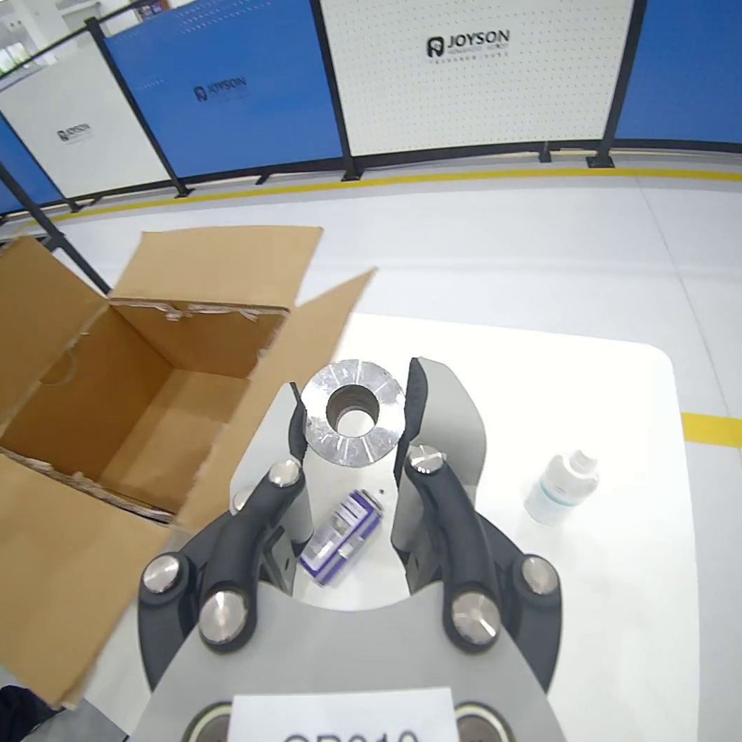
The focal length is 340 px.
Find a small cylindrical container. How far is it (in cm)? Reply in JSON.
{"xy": [341, 538], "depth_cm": 33.0}
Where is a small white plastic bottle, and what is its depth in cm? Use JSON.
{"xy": [562, 487], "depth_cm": 28.1}
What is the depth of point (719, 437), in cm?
94.0
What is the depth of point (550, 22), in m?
1.475
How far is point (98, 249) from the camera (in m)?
2.320
